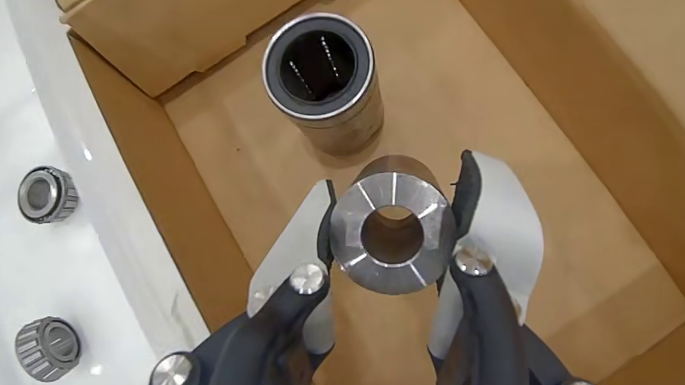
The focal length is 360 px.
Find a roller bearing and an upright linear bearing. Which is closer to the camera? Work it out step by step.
Roller bearing: at (48, 196), depth ≈ 22.8 cm
Upright linear bearing: at (321, 77), depth ≈ 18.2 cm
Depths: 18.2 < 22.8
Closer to the camera: upright linear bearing
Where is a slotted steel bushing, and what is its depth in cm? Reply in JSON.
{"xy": [390, 238], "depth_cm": 11.7}
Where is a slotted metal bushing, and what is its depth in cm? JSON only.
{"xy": [390, 277], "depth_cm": 11.0}
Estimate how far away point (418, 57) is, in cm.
22.3
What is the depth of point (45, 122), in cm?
24.8
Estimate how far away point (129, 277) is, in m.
0.130
